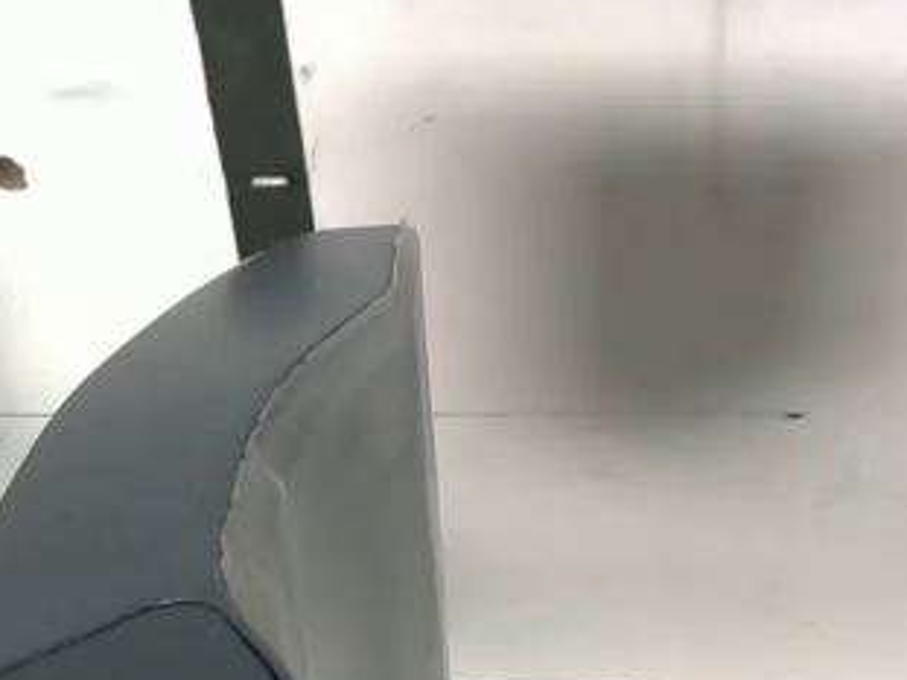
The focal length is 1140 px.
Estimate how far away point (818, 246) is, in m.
0.264
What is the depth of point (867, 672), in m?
0.343
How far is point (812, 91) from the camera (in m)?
0.243
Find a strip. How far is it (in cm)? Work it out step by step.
Position in the image: (234, 21)
Opposite edges: (197, 34), (284, 20)
Size in pixels = sqrt((284 - 197)**2 + (34 - 20)**2) = 88 px
Real size ~ 1.9 cm
Depth = focal length * real size / size in pixels = 1140 * 1.9 / 88 = 24.6 cm
